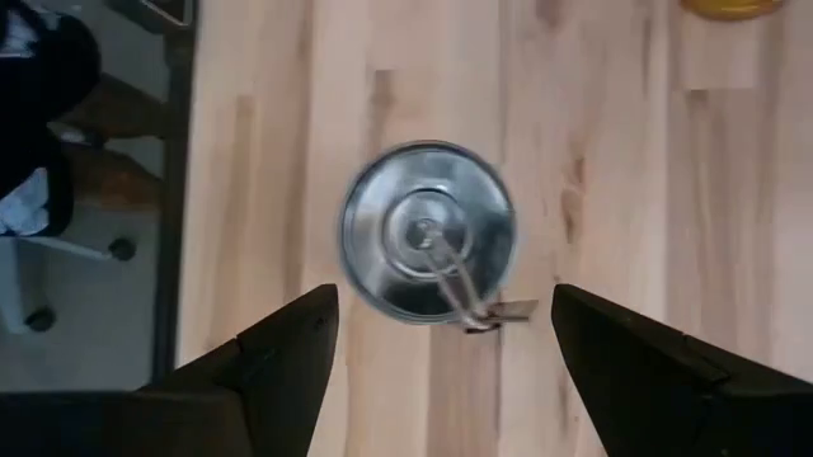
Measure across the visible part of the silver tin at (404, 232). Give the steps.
Real size ≈ 7.4 cm
Edge pixels: (339, 232), (515, 232)
Size in pixels = 515 - 339 = 176 px
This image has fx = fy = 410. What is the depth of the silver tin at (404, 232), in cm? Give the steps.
Depth = focal length × real size / size in pixels = 410 × 7.4 / 176 = 17.2 cm
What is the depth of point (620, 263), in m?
0.237
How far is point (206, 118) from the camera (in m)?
0.303
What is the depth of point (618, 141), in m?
0.240
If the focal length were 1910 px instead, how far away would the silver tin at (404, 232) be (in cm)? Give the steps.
Depth = focal length × real size / size in pixels = 1910 × 7.4 / 176 = 80.3 cm
